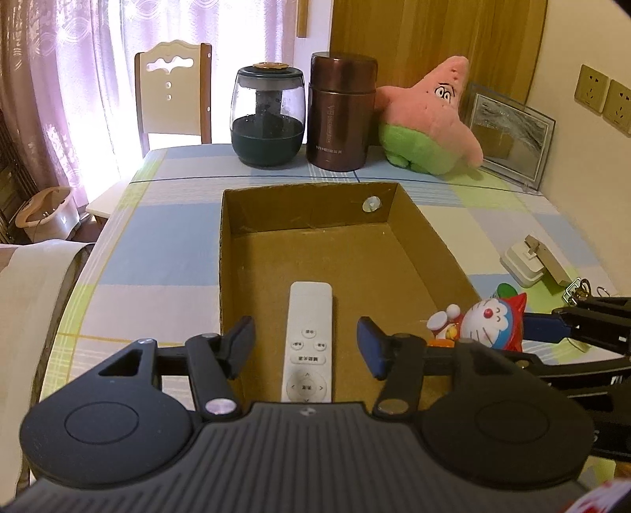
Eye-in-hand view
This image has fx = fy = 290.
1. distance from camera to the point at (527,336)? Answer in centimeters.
14.8
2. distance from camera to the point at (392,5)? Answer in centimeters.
37.0
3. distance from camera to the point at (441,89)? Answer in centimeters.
43.6
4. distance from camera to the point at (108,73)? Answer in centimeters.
95.1
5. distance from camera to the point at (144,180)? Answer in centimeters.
43.3
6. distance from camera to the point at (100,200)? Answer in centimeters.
95.1
